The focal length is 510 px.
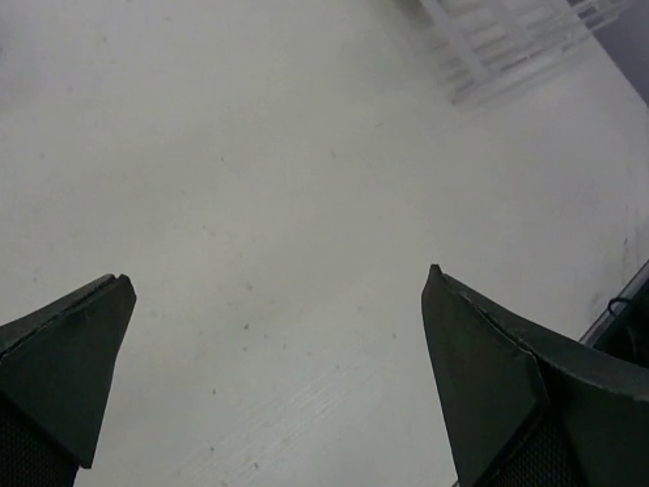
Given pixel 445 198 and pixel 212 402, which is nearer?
pixel 212 402

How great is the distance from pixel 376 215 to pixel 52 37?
297 mm

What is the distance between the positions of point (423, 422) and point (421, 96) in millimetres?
309

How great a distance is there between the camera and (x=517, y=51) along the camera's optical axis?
1.965ft

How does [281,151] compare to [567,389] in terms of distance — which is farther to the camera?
[281,151]

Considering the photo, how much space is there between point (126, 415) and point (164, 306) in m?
0.073

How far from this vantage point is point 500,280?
1.578ft

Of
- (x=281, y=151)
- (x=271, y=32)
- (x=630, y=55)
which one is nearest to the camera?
(x=281, y=151)

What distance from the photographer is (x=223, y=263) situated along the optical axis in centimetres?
37.8

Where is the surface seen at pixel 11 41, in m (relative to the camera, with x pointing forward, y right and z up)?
(0.362, -0.235, 0.151)

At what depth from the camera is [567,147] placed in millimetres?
582

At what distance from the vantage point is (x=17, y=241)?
325 millimetres

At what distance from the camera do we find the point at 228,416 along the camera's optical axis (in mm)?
347

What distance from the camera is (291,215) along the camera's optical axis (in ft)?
1.356

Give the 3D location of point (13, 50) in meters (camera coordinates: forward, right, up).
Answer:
(0.361, -0.232, 0.144)

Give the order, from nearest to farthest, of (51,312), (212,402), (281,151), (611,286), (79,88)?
(51,312) < (212,402) < (79,88) < (281,151) < (611,286)

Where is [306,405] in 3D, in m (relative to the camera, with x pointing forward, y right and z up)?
(0.371, -0.013, -0.116)

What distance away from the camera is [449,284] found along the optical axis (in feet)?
0.433

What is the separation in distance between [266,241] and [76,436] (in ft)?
0.945

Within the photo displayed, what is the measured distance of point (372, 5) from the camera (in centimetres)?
52.7

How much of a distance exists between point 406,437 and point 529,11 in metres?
0.538

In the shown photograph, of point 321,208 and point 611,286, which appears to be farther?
point 611,286

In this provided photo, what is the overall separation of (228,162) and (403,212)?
162 mm
